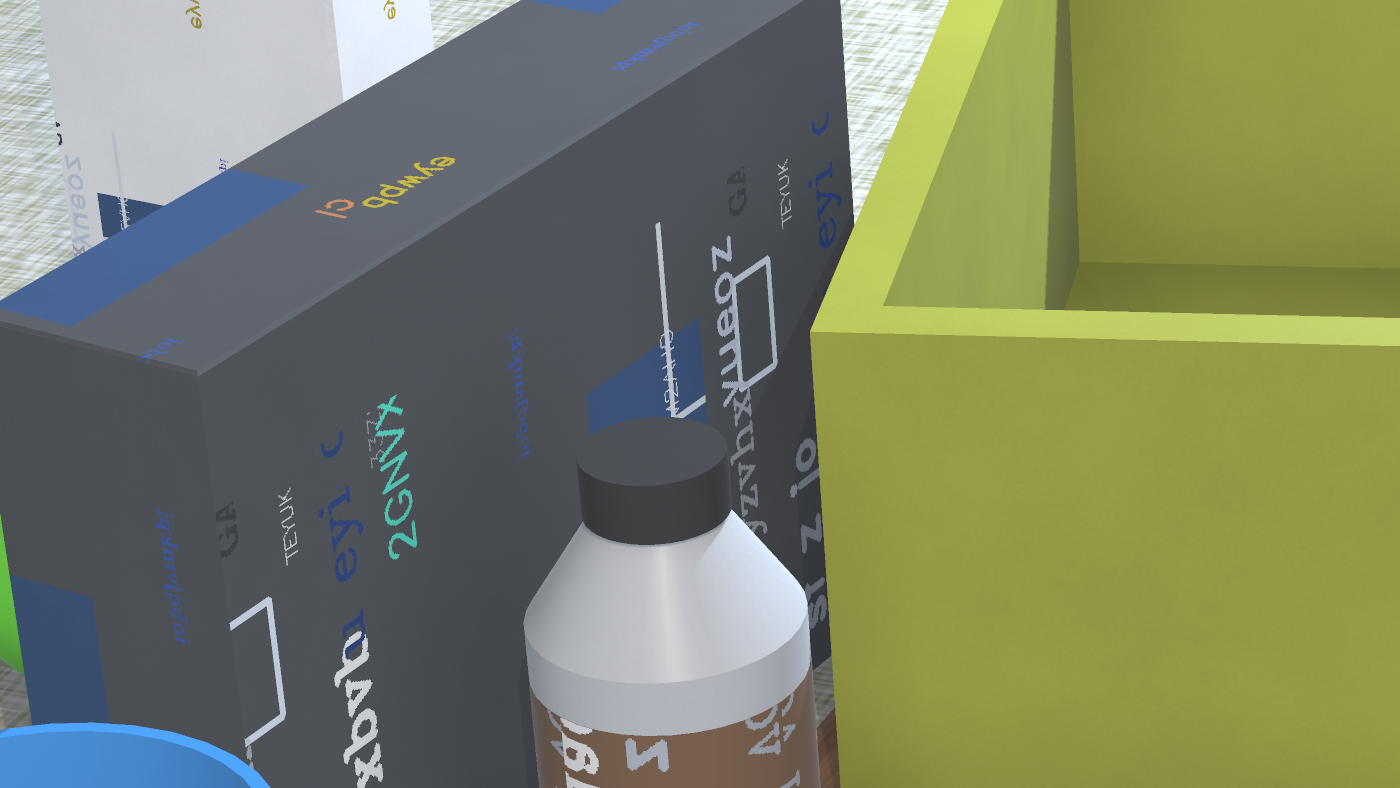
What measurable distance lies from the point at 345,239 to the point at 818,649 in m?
0.21

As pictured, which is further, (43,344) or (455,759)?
(455,759)

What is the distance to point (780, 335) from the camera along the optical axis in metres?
1.08

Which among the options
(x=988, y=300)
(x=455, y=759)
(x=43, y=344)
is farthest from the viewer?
(x=988, y=300)

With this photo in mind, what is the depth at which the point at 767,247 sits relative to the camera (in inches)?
41.99

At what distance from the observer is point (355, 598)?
965 mm

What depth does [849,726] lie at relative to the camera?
1043mm

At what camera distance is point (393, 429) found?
0.96 metres

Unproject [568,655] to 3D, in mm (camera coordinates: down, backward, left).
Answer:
(51, -959, 26)

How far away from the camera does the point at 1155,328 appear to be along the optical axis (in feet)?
3.26

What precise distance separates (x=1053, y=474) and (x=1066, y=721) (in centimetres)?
5.9

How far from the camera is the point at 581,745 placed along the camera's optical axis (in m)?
0.96

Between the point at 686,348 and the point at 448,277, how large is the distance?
0.301ft

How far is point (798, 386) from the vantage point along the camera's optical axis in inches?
42.87

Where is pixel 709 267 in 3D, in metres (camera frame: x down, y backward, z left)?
(-0.027, -1.049, -0.002)

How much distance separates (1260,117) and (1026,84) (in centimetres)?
9.9

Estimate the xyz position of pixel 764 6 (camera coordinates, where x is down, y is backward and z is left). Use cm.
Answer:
(-8.4, -105.5, -1.4)

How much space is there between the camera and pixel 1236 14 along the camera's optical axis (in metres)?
1.26

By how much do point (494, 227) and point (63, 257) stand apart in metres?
0.41

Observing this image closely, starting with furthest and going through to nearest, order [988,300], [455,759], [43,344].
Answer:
[988,300] → [455,759] → [43,344]

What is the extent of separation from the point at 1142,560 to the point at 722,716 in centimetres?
10.7

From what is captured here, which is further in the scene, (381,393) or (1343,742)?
(1343,742)

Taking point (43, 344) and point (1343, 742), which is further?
point (1343, 742)
